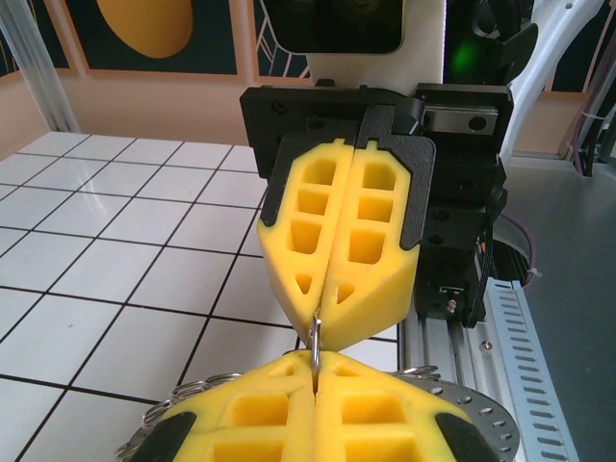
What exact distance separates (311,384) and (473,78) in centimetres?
22.1

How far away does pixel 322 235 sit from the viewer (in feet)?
0.377

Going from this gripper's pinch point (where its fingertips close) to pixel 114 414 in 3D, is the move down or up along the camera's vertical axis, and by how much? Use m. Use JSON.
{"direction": "down", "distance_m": 0.123}

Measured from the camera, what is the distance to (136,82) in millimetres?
748

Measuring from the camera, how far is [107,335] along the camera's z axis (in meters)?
0.390

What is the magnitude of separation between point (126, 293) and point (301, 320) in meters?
0.391

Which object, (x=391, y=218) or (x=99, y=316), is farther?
(x=99, y=316)

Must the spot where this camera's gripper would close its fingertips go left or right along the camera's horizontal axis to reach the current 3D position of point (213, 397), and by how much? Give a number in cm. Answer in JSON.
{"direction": "left", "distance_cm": 1.8}

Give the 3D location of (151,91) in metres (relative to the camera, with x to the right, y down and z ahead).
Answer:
(-0.308, -0.282, 0.754)

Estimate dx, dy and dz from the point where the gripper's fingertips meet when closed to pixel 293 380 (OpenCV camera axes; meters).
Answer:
(-0.004, -0.005, -0.018)

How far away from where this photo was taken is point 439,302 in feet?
1.340

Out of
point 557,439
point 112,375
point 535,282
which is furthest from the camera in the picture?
point 535,282

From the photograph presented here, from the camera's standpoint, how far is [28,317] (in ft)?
1.338

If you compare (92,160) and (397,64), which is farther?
(92,160)

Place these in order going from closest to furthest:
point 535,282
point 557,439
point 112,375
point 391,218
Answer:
point 391,218
point 557,439
point 112,375
point 535,282

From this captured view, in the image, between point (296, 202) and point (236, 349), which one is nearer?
point (296, 202)

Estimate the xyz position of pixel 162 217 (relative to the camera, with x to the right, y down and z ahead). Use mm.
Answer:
(-207, -23, 547)

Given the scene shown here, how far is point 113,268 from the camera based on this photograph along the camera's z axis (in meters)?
0.466

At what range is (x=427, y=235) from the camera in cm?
17.0

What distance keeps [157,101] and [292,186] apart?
74.7 centimetres

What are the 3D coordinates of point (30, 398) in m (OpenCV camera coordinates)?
(-0.247, 0.149, 0.338)

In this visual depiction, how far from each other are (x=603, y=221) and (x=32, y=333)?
0.727 m

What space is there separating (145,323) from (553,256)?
493 mm

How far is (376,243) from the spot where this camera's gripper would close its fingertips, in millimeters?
42

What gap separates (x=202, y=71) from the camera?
71.2 centimetres

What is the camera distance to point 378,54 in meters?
0.130
